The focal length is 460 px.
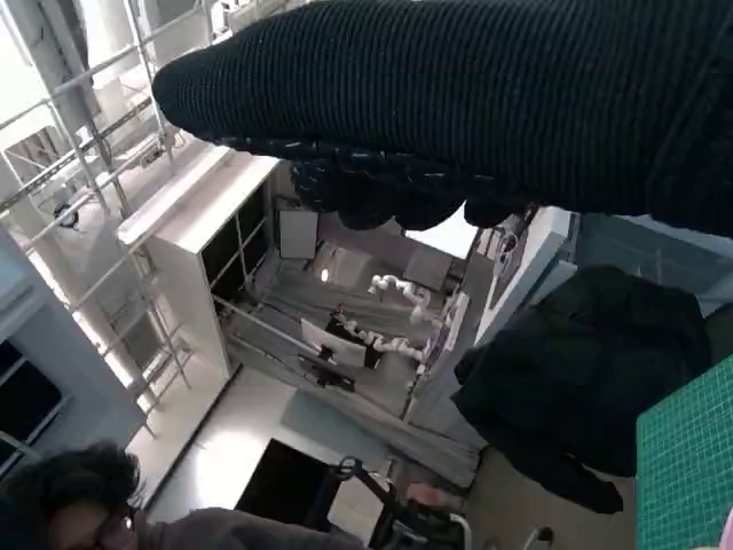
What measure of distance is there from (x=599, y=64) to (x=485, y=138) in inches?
0.64

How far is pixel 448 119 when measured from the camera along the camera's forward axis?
0.066 m

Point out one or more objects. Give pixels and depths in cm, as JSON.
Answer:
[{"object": "glove", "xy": [482, 103], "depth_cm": 6.4}, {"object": "person", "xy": [70, 503], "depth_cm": 69.6}]

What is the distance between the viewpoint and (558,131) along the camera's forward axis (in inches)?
2.42

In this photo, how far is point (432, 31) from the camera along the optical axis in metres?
0.065

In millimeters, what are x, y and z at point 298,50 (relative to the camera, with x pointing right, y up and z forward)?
(-10, 35, 71)

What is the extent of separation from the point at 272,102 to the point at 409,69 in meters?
0.023

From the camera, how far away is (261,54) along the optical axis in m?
0.074

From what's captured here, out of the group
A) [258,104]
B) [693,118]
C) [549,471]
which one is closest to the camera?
[693,118]

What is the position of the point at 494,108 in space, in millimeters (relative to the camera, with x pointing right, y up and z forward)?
(18, 23, 64)

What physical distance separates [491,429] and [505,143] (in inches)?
39.38

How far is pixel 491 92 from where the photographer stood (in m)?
0.063

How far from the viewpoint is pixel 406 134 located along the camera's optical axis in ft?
0.226

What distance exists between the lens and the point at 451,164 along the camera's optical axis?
7.0cm

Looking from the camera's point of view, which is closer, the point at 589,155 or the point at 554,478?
the point at 589,155

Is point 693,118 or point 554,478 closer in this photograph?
point 693,118

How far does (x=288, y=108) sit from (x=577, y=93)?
0.140ft

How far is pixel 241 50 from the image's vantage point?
0.250 ft
